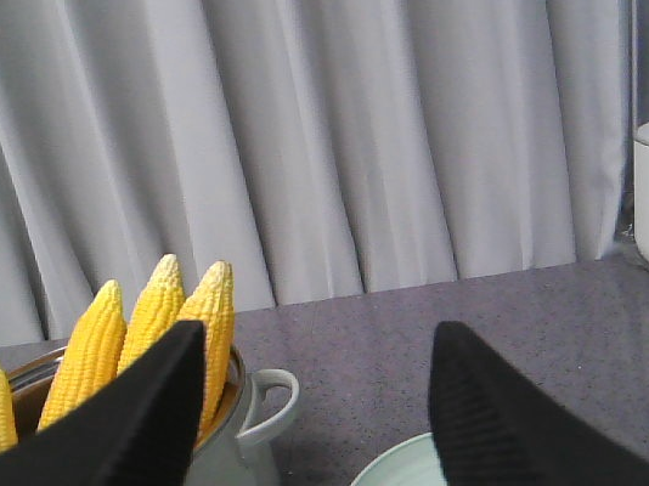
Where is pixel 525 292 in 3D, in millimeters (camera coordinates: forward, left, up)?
(763, -252, -61)

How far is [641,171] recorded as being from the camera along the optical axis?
2.278 feet

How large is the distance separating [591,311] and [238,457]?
1.541 ft

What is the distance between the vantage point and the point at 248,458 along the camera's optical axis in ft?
1.290

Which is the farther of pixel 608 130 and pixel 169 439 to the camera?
pixel 608 130

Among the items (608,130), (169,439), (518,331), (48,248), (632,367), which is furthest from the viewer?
(48,248)

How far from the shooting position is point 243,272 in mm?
846

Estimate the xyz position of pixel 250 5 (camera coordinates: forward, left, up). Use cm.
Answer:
(73.4, 9.1, 29.4)

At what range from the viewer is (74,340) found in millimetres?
486

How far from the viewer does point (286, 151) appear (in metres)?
0.794

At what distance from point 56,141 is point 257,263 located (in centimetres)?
31.6

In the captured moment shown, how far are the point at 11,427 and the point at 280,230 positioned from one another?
0.453m

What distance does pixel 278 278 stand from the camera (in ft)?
2.805

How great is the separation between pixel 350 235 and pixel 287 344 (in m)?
0.173

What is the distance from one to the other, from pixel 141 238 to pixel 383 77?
39.2cm

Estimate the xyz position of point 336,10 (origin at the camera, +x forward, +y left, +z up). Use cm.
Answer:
(73.0, -1.4, 28.6)

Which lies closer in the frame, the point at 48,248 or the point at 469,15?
the point at 469,15

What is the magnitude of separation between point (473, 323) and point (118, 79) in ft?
1.768

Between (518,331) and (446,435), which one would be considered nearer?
(446,435)

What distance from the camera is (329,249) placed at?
82.8cm

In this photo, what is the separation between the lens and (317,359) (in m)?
0.704

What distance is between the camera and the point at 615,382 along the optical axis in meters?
0.564

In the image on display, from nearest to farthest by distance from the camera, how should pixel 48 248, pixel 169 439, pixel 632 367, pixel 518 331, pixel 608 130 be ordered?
1. pixel 169 439
2. pixel 632 367
3. pixel 518 331
4. pixel 608 130
5. pixel 48 248
